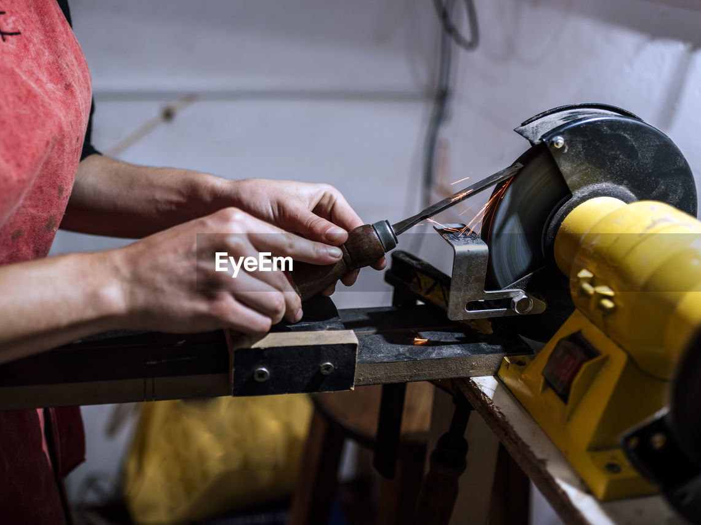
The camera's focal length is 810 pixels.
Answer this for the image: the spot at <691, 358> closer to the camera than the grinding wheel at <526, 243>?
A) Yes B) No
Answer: A)
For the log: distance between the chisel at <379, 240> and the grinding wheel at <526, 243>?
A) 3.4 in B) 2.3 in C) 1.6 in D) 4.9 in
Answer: D)
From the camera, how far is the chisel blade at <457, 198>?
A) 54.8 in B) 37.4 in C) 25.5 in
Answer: C)
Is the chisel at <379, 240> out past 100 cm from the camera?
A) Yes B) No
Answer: B)
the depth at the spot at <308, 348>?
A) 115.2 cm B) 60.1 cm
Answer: B)
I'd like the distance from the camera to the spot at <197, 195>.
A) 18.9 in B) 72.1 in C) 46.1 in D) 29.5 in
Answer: D)
